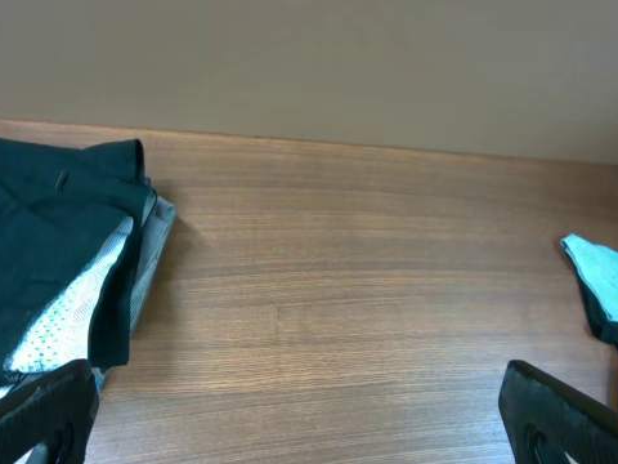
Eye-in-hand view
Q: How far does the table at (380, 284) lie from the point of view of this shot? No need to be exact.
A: Approximately 0.58 m.
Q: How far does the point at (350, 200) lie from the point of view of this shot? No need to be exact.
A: Approximately 0.64 m.
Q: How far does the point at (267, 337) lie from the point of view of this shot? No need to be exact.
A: Approximately 0.51 m.
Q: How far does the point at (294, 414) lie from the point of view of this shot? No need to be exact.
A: Approximately 0.48 m.
